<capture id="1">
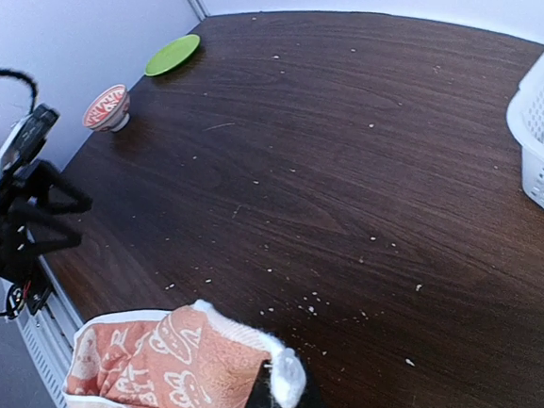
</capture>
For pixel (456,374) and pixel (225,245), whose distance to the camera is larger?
Pixel (225,245)
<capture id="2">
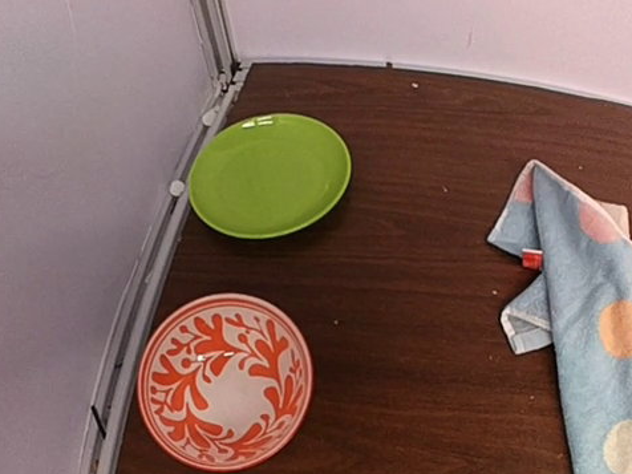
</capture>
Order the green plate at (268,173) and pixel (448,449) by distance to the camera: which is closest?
Pixel (448,449)
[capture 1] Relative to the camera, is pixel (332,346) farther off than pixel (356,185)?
No
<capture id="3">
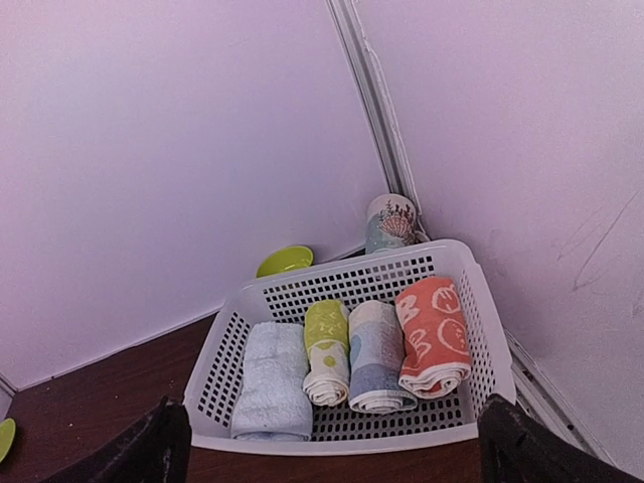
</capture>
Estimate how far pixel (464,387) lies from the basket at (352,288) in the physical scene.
20.1 centimetres
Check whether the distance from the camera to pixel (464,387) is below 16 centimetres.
No
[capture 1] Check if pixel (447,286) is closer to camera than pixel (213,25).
Yes
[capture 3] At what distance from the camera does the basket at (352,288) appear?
46.8 centimetres
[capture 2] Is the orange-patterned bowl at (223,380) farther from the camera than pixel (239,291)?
No
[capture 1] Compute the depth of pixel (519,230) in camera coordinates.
24.5 centimetres
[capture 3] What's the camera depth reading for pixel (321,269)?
46.8 centimetres
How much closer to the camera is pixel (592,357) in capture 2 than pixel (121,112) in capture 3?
18.5 centimetres
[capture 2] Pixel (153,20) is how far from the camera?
40.5 centimetres
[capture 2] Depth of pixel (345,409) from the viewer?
29.9 centimetres
